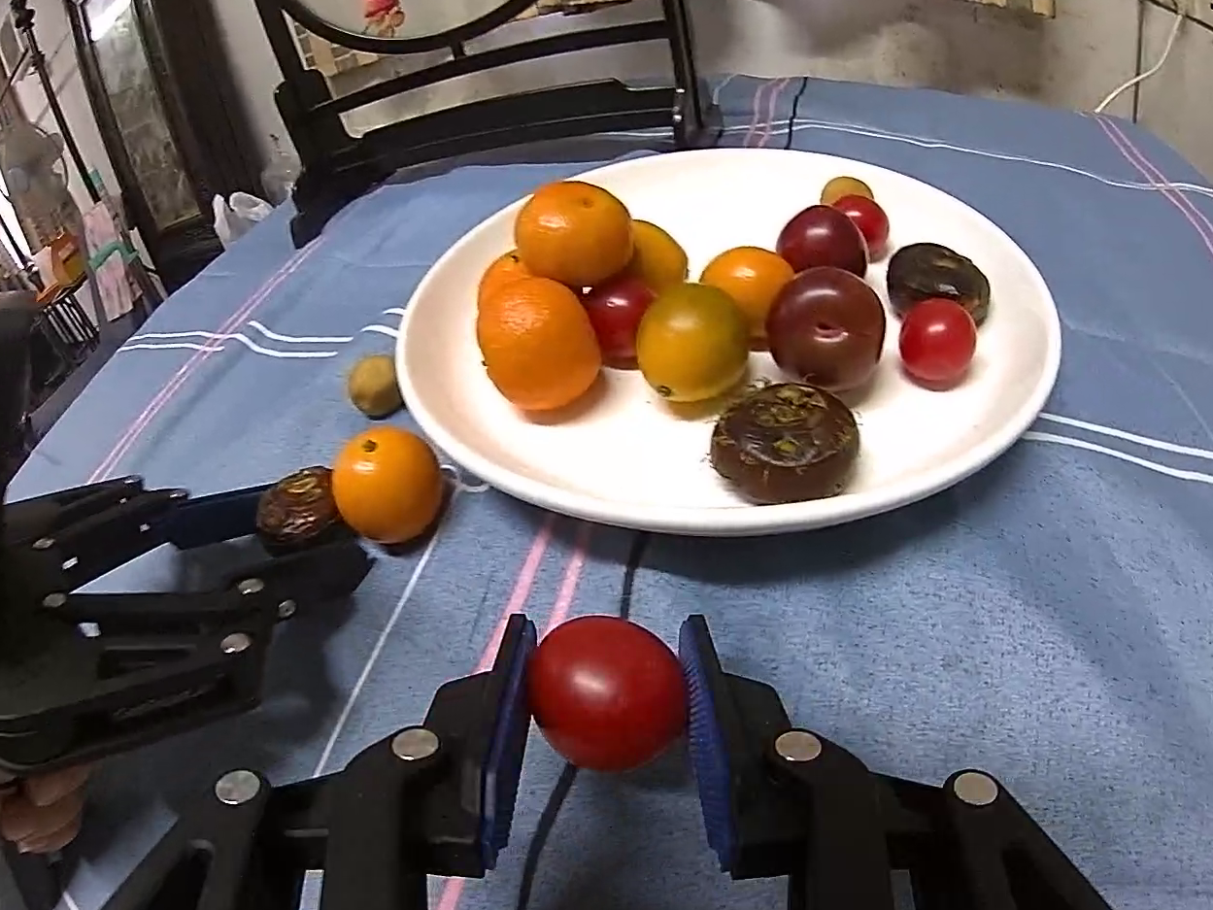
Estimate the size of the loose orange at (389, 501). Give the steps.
Real span ≈ 3.9 cm
Edge pixels: (389, 425), (389, 546)
Span in the image = 546 - 425 = 121 px
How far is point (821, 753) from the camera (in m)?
0.07
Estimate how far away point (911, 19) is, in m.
0.67
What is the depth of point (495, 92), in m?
1.02
